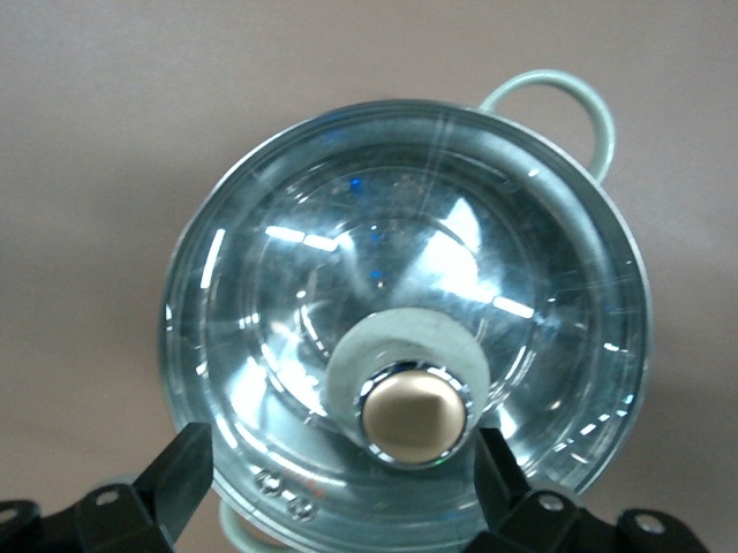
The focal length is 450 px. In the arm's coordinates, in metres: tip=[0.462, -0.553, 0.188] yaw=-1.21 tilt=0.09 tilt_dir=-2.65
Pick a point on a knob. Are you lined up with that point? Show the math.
Knob: pixel (418, 410)
Going straight down, the gripper lands at: (345, 436)
Gap right in the image ≈ 0.028 m
Gap up in the image ≈ 0.016 m
Image right, in the arm's axes = (cos(yaw), sin(yaw)) = (cos(-1.21), sin(-1.21)) = (0.353, -0.936)
Image up, in the arm's axes = (-sin(yaw), cos(yaw)) = (0.936, 0.353)
Move = gap right × image right + gap up × image up = 0.028 × (0.353, -0.936) + 0.016 × (0.936, 0.353) = (0.025, -0.021) m
Goal = tip + move = (0.462, -0.553) + (0.025, -0.021) = (0.487, -0.574) m
Distance to move = √(0.025² + (-0.021)²) = 0.033 m
Lined up (within 0.02 m)? 0.033 ≥ 0.02, so no
